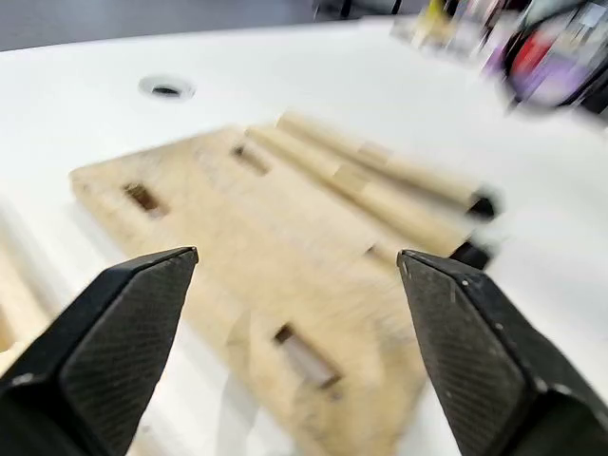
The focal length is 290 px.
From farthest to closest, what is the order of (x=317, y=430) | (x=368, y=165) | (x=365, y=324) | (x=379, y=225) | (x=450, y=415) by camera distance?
(x=368, y=165) > (x=379, y=225) > (x=365, y=324) > (x=317, y=430) > (x=450, y=415)

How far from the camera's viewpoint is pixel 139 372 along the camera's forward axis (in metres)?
0.067

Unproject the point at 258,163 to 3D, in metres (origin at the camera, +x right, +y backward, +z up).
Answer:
(-0.037, -0.235, 0.065)

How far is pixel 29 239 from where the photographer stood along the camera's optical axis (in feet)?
0.610

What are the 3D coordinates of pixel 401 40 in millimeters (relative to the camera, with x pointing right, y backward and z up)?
(214, -639, 450)

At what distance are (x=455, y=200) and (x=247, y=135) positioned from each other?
201 millimetres

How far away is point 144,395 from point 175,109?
0.310m

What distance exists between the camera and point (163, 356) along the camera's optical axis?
0.080 meters

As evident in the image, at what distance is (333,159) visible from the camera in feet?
0.867

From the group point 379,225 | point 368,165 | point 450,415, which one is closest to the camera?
point 450,415

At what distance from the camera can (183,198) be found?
0.194m

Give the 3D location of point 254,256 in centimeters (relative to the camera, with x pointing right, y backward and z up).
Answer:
(-3.0, -17.2, -0.8)

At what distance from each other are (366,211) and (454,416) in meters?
0.183

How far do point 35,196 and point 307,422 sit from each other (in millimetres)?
241

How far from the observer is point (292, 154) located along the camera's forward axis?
0.848ft

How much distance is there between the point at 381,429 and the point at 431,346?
0.242ft

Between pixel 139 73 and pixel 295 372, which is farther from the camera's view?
pixel 139 73

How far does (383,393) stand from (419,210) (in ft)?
0.471

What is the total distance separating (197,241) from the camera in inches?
6.80

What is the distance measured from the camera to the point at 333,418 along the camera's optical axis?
125 millimetres

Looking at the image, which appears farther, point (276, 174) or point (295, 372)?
point (276, 174)

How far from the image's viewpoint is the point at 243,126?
1.002 ft

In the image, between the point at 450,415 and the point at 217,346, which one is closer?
the point at 450,415
